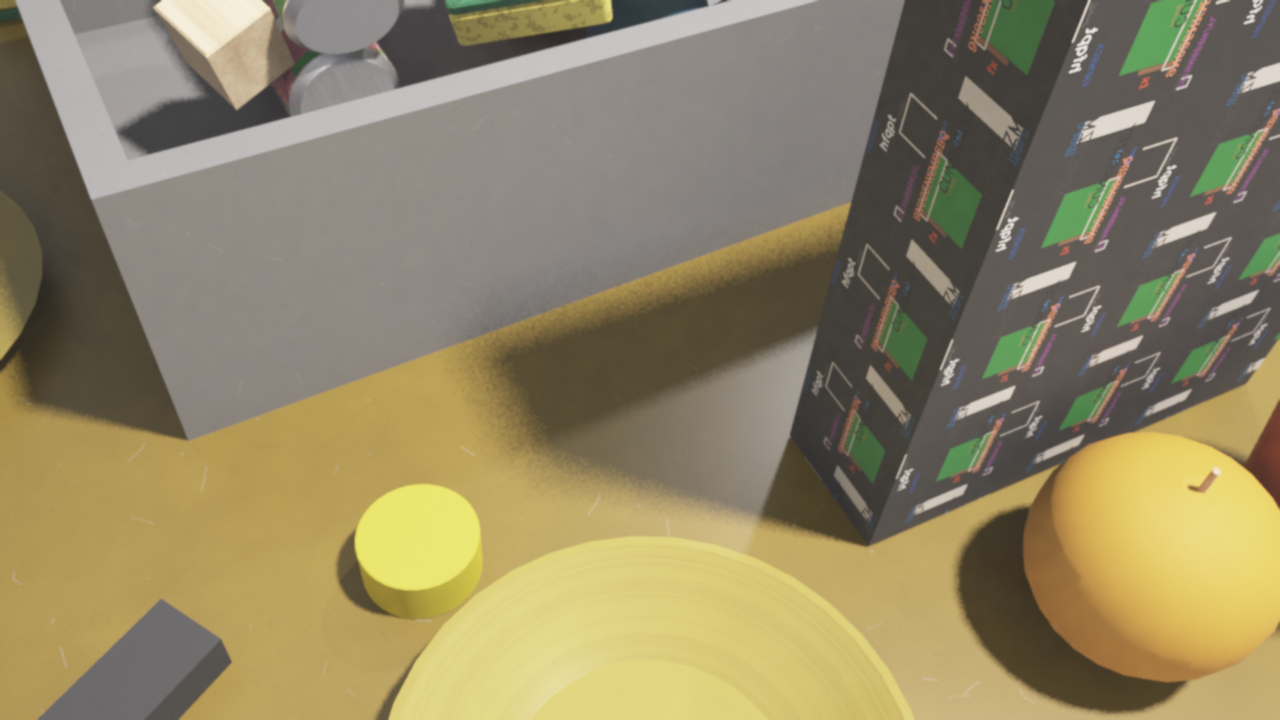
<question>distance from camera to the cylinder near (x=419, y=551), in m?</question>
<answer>0.376</answer>
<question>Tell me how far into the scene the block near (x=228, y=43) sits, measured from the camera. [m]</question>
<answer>0.463</answer>
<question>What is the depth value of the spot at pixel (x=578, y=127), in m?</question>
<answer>0.416</answer>
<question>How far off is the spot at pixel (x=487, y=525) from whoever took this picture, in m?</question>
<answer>0.409</answer>
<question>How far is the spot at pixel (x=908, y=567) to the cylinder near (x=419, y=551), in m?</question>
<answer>0.175</answer>
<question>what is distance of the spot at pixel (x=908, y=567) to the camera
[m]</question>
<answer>0.408</answer>
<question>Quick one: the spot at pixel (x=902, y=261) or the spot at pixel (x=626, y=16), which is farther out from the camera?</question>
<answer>spot at pixel (x=626, y=16)</answer>
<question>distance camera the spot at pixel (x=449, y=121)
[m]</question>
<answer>0.383</answer>
